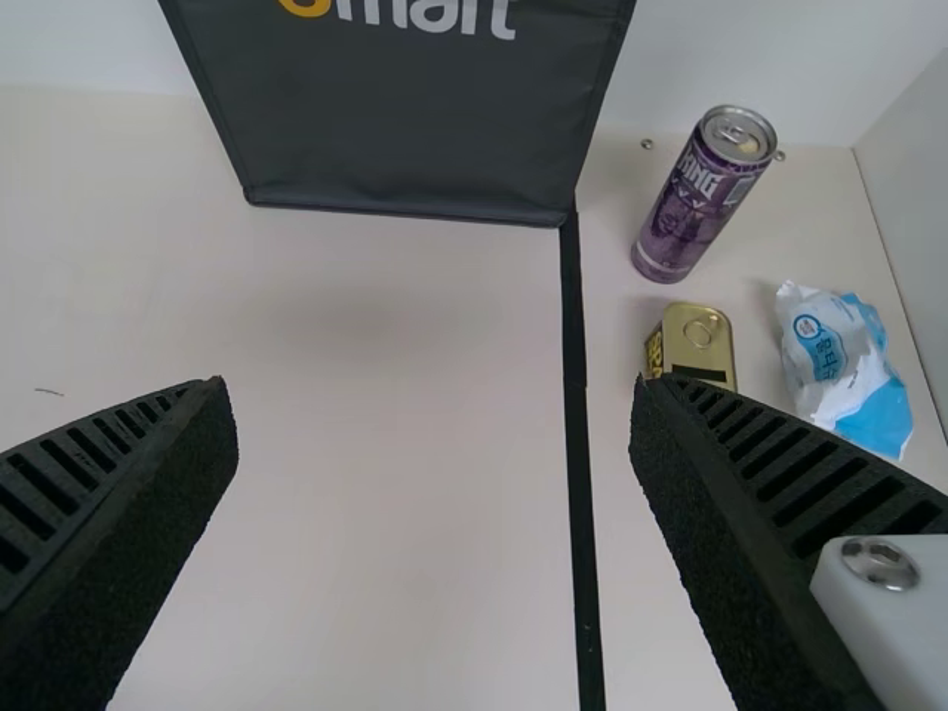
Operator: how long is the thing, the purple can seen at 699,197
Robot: The maximum extent of the purple can seen at 699,197 is roughly 15.5cm.
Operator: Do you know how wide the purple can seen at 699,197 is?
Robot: From the image, the width of the purple can seen at 699,197 is estimated at 5.7cm.
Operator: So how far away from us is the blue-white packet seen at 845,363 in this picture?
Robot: The blue-white packet seen at 845,363 appears at a camera distance of 43.4cm.
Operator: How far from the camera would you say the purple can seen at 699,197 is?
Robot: The range from the camera to the purple can seen at 699,197 is 42.1cm.
